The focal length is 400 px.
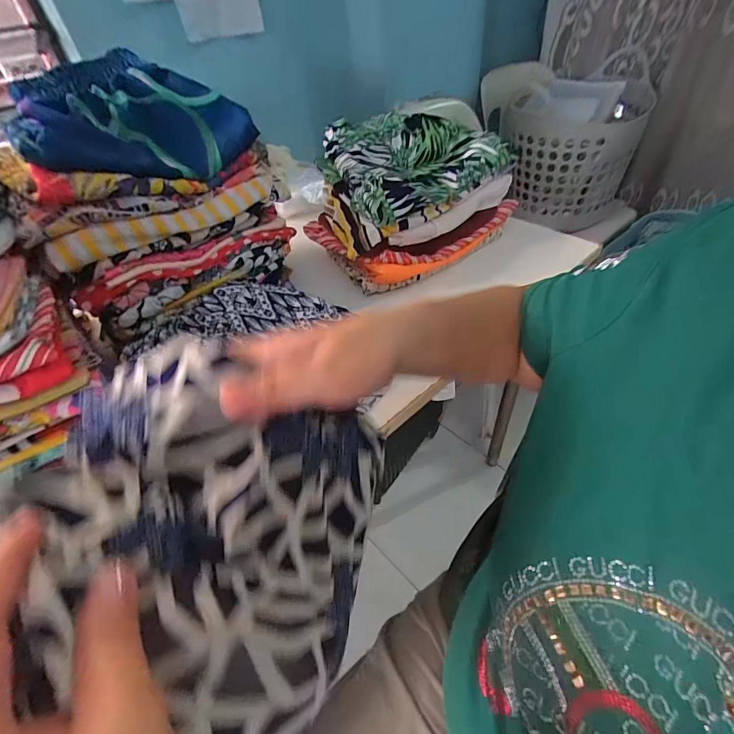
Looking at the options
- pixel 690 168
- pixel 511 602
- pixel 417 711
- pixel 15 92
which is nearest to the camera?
pixel 511 602

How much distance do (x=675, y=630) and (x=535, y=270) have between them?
564mm

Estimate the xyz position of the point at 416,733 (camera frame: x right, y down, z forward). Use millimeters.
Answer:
(44, 325, 350)

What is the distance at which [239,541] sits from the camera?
0.202m

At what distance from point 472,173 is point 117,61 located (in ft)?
1.501

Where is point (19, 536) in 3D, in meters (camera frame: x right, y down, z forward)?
(-0.141, 0.069, 0.160)

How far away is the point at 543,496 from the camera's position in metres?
0.261

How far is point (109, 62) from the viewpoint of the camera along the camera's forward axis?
1.468 feet

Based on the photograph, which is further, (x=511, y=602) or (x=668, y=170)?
(x=668, y=170)

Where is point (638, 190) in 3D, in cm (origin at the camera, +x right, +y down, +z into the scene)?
(85.2, -55.5, 124.0)

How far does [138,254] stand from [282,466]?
1.099 ft

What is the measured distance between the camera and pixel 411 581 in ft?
2.939

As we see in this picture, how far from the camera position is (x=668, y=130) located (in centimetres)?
111.9

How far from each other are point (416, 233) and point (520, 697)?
503 mm

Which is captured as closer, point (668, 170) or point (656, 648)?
point (656, 648)

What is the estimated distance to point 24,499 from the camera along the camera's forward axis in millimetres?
177

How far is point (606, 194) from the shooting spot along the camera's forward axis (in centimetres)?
111.6

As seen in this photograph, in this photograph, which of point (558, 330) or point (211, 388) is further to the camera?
point (558, 330)

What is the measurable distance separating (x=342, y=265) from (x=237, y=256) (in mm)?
173

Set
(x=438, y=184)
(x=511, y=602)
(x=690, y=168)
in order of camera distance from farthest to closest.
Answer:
1. (x=690, y=168)
2. (x=438, y=184)
3. (x=511, y=602)

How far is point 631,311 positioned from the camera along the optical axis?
0.813 feet

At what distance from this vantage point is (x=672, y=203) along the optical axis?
1193 mm

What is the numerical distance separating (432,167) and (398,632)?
24.35 inches
